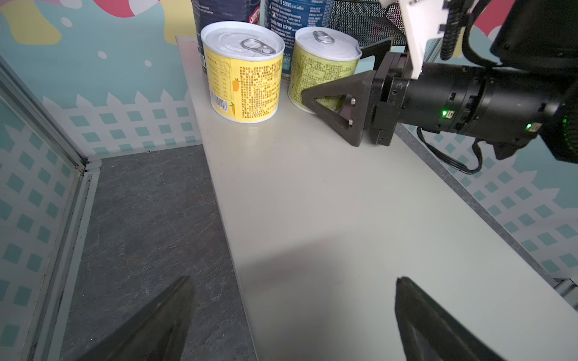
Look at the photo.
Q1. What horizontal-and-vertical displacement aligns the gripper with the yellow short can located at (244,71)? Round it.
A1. left: 0.04 m, then up: 0.08 m

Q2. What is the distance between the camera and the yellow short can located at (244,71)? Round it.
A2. approximately 0.17 m

